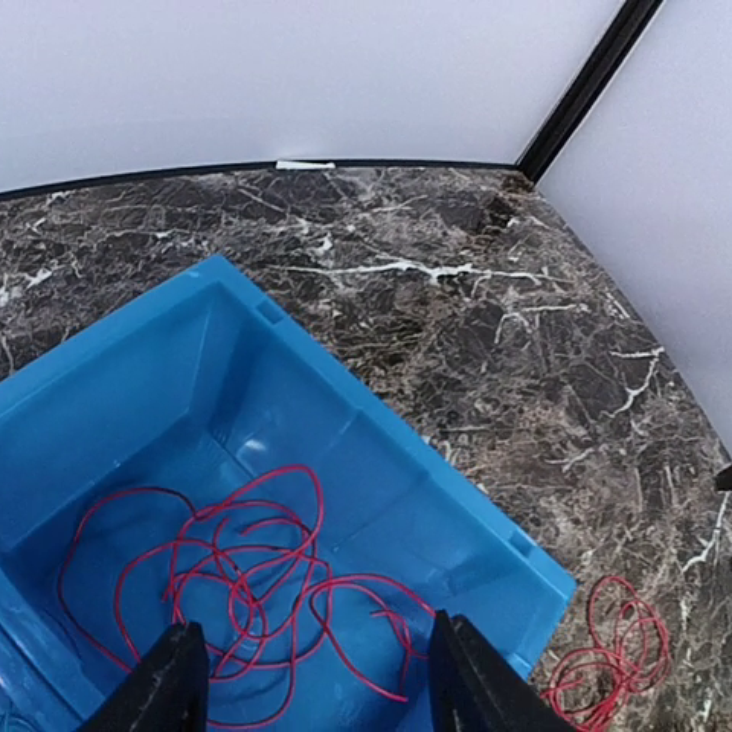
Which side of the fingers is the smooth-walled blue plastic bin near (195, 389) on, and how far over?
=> Left: 6.1 centimetres.
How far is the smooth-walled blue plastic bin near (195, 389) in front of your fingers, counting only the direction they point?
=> 17.7 centimetres.
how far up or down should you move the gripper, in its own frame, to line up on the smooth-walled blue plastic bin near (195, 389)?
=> Down: 3.2 centimetres.
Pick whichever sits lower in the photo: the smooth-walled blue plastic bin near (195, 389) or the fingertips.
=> The fingertips.
